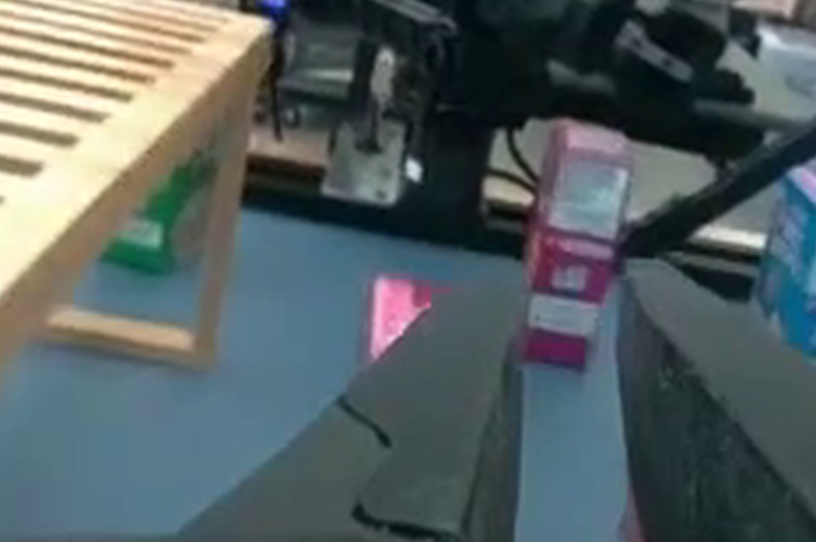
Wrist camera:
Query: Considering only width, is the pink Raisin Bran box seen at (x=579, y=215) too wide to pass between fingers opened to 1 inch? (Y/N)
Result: Y
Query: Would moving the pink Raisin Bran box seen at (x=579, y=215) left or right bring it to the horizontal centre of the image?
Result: left
